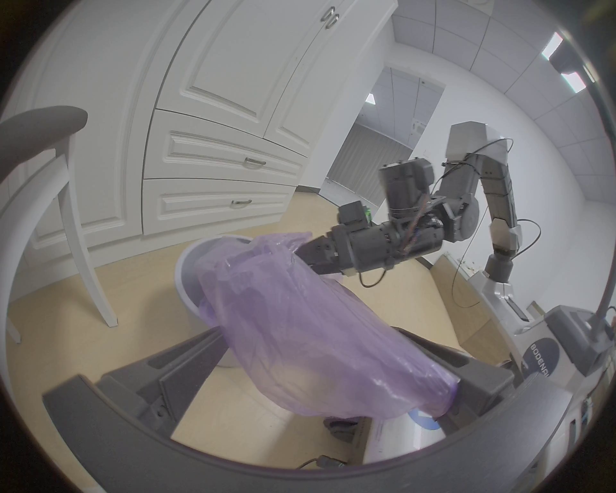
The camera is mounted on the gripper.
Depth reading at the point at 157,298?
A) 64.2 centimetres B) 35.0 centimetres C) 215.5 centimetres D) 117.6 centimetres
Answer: B) 35.0 centimetres
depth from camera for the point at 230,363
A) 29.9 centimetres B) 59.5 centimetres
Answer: A) 29.9 centimetres
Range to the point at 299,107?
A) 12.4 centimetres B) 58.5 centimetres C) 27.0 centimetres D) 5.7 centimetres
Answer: B) 58.5 centimetres
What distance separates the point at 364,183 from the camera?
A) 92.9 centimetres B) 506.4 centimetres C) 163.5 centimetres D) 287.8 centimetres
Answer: B) 506.4 centimetres
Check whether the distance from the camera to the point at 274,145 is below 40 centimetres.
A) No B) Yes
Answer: A) No
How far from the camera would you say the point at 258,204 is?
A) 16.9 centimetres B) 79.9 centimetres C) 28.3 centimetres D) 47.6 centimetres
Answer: B) 79.9 centimetres
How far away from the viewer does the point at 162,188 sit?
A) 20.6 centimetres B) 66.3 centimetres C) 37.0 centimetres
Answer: C) 37.0 centimetres
